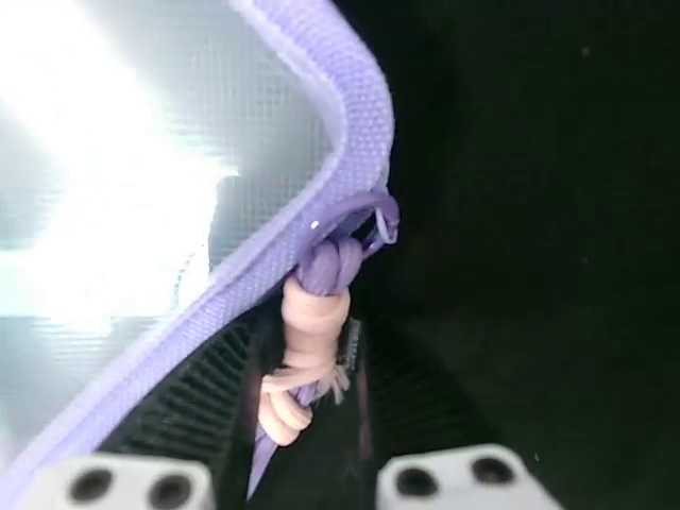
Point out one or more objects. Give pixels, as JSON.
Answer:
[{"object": "knotted lilac-and-pink zip cord", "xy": [310, 320]}]

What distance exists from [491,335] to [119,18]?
11.7cm

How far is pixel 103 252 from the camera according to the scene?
12.9 centimetres

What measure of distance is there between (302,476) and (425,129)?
11.2cm

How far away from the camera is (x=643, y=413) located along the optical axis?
13.0 cm

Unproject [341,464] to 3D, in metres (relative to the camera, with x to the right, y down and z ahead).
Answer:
(0.002, 0.066, 0.148)

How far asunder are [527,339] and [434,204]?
4.4 centimetres

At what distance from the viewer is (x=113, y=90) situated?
11.3cm

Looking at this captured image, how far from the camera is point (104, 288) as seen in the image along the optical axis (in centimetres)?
13.3

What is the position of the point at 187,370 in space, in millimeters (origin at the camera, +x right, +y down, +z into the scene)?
(-31, 25, 101)

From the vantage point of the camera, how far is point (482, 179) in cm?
11.3

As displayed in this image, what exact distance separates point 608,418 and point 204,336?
110mm

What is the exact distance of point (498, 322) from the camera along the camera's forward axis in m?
0.126

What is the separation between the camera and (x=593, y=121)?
106mm

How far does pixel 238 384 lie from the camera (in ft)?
0.325

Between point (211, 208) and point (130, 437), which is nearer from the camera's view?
point (130, 437)
